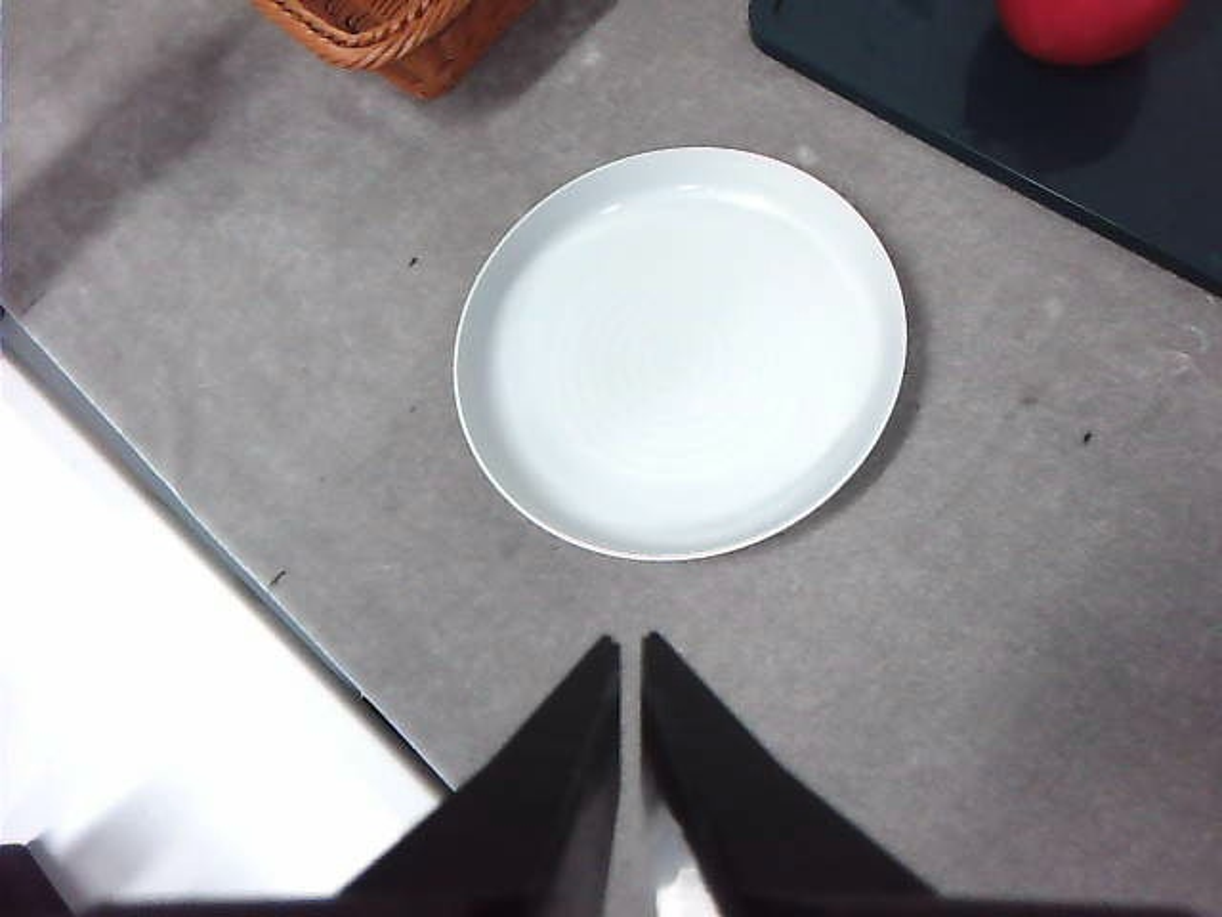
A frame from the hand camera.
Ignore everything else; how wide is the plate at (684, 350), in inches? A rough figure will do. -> about 7 inches
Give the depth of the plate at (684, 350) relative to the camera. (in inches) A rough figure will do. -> about 14 inches
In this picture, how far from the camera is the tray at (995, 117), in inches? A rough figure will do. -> about 15 inches
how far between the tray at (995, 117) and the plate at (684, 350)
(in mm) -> about 166 millimeters
